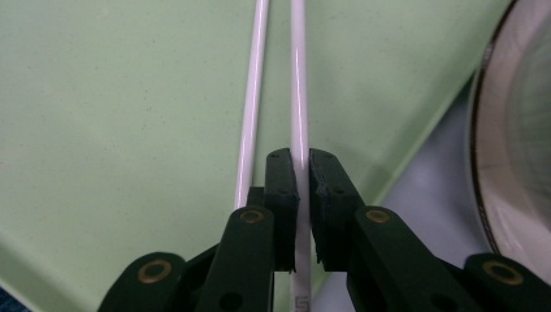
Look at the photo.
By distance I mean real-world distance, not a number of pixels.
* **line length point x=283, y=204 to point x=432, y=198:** 83 mm
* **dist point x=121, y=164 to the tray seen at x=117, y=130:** 16 mm
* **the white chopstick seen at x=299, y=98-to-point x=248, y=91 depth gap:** 27 mm
